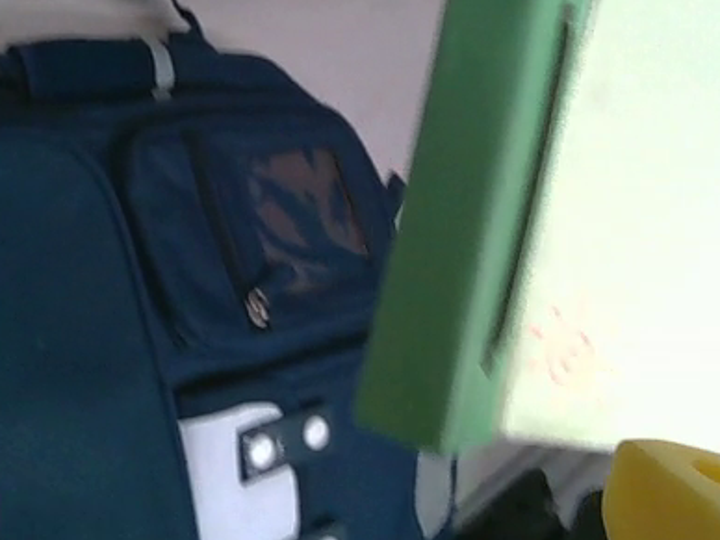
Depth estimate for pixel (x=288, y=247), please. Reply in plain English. Somewhere near 373 mm.
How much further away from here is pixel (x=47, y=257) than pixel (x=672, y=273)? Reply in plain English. 146 mm more distance.
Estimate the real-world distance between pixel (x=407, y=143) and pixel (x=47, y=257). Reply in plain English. Straight line: 387 mm.
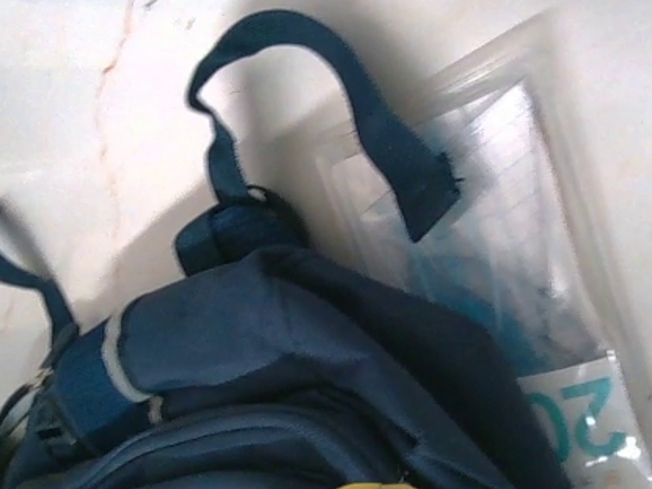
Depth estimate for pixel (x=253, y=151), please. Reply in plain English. Somewhere near 246 mm.
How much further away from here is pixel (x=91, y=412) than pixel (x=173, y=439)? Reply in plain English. 50 mm more distance.
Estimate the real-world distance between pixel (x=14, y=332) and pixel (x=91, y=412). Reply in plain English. Straight line: 188 mm.
